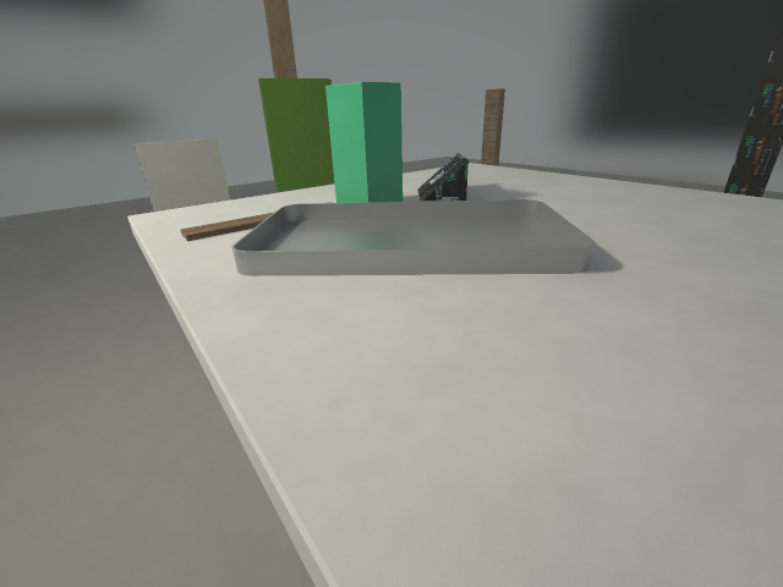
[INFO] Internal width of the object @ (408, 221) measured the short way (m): 0.18 m
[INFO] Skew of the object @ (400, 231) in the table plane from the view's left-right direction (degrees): 3°
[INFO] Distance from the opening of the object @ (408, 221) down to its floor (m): 0.02 m
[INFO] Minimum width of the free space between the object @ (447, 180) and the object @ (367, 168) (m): 0.05 m
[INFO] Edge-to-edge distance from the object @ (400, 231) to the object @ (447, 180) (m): 0.10 m
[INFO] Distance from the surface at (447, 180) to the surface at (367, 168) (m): 0.14 m
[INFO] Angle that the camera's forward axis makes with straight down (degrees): 64°
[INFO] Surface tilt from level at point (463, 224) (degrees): 0°
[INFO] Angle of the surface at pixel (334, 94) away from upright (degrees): 0°
